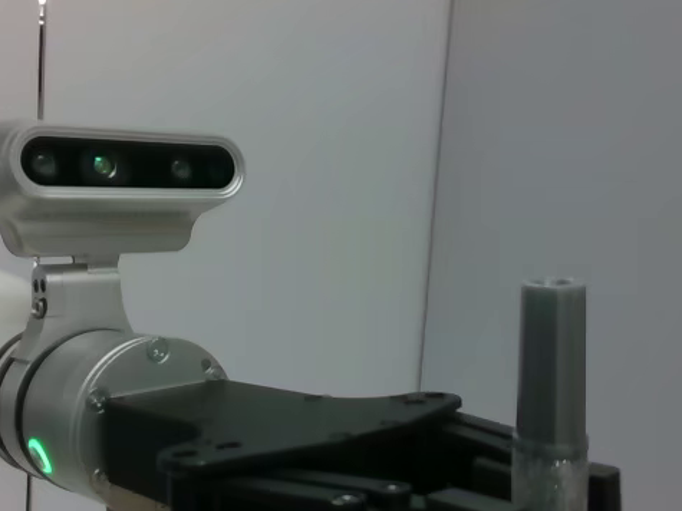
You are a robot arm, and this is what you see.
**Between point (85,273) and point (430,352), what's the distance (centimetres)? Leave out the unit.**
59.9

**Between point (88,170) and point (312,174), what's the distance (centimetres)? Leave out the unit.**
55.7

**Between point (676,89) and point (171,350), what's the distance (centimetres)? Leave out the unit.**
41.0

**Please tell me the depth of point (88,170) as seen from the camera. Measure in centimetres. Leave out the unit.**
23.9

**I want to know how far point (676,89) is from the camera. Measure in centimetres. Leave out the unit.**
54.4

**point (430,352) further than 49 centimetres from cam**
yes

